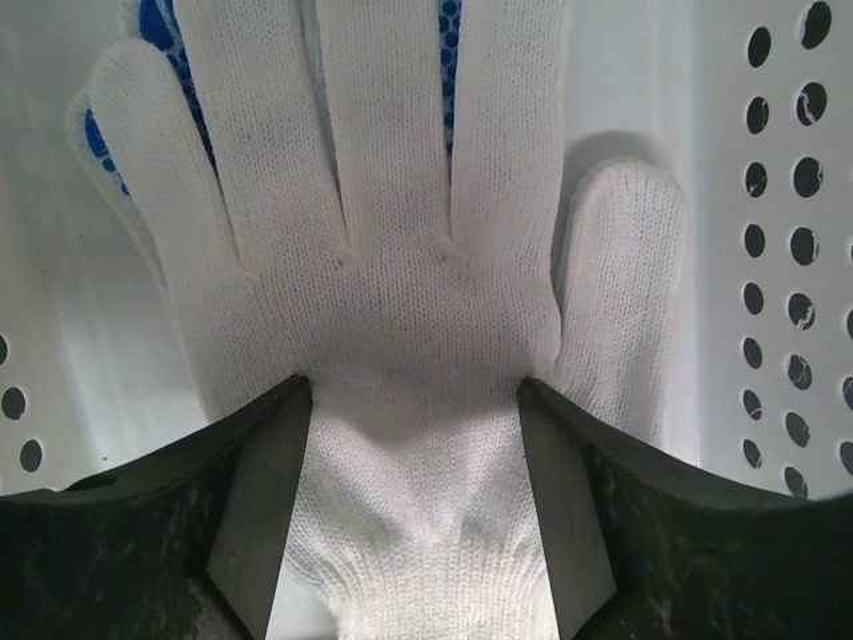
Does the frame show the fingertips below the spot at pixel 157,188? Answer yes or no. Yes.
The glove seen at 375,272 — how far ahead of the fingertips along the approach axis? 1.5 cm.
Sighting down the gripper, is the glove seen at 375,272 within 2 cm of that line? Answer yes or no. No.
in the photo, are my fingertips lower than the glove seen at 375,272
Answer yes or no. Yes.
